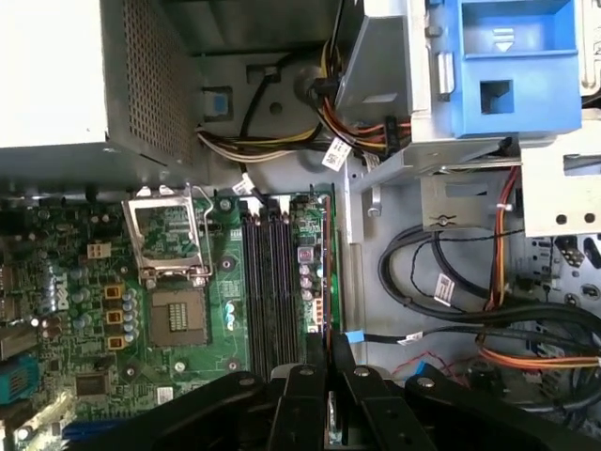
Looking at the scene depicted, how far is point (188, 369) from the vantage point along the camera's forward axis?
0.888 ft

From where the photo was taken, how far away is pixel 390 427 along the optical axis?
3.26 inches

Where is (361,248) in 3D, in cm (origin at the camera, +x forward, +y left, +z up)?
(28.6, -4.6, -1.4)

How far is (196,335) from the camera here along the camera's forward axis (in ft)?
0.883

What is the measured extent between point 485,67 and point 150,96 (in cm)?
14.0

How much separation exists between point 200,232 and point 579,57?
223 millimetres

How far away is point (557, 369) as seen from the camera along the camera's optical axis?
0.774 feet

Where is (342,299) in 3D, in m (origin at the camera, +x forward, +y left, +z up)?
(0.281, -0.031, -0.052)

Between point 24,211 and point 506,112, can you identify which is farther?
point 24,211

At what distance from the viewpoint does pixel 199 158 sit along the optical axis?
0.838ft

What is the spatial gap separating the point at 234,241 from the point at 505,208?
180 millimetres

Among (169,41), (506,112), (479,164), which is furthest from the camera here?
(169,41)

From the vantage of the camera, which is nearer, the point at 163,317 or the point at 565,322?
the point at 565,322

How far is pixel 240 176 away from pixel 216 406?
0.670 ft

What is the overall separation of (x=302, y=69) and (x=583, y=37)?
18.7 cm

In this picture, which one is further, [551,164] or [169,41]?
[169,41]

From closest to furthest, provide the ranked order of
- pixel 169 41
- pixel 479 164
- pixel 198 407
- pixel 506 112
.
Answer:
pixel 198 407, pixel 506 112, pixel 479 164, pixel 169 41

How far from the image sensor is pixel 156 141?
0.572 feet

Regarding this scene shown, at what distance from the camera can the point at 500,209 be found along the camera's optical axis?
225 millimetres

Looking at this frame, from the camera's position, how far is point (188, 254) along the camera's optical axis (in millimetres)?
268

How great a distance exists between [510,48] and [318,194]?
0.533ft

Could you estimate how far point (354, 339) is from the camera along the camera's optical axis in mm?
258

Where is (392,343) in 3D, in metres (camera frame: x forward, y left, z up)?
(0.267, -0.065, -0.082)
